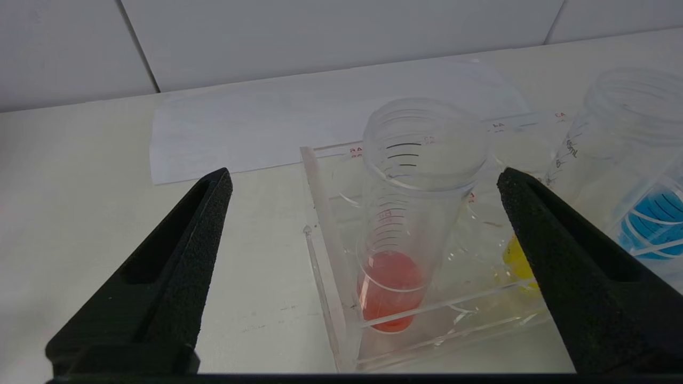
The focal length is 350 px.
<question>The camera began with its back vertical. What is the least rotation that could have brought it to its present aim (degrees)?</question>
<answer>~51 deg</answer>
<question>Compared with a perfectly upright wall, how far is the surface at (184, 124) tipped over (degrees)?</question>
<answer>~87 deg</answer>
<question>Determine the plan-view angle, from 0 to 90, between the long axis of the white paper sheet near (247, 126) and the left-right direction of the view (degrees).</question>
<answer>~15 deg</answer>
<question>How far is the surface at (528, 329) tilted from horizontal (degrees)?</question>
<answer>~0 deg</answer>
